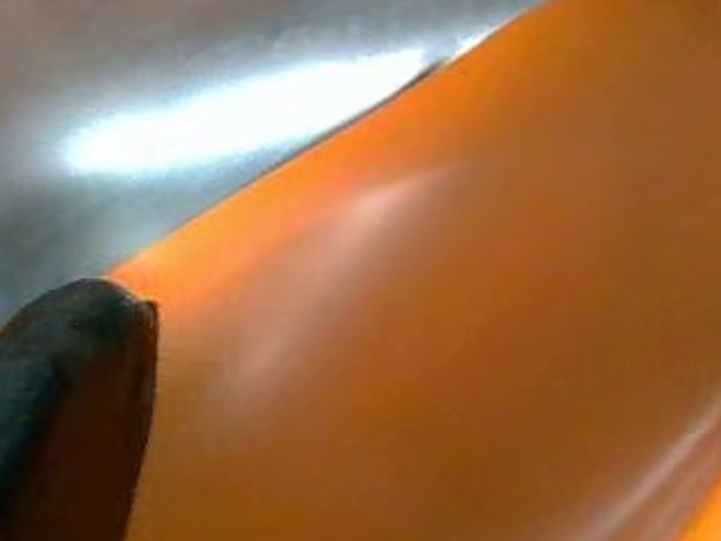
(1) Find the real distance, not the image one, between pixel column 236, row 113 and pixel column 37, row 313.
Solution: Approximately 213mm
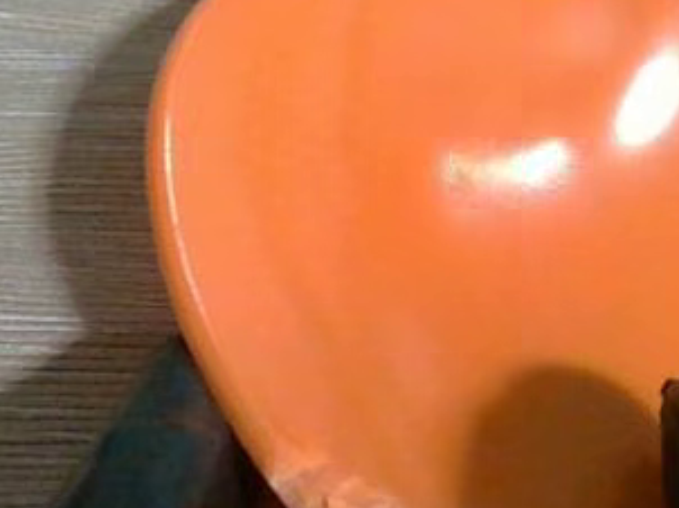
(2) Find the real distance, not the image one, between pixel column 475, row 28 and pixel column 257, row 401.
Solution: Approximately 76mm
